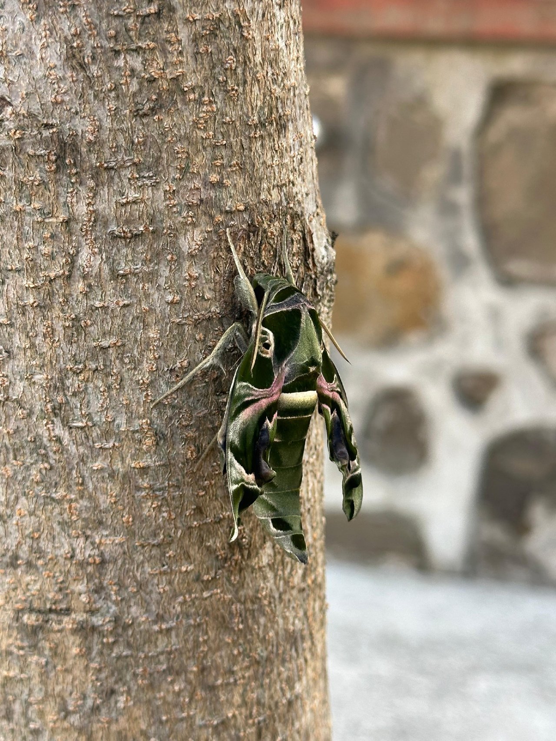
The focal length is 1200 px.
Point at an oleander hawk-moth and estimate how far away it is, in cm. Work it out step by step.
Location: (280, 406)
Opposite edges: (285, 231), (291, 556)
Size in pixels = sqrt((291 - 285)^2 + (556 - 231)^2) = 325 px
Actual size ≈ 6.1 cm
Distance from the camera = focal length * actual size / size in pixels = 1200 * 6.1 / 325 = 22.5 cm
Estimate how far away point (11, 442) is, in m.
0.23
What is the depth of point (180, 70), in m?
0.22
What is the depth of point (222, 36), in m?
0.22
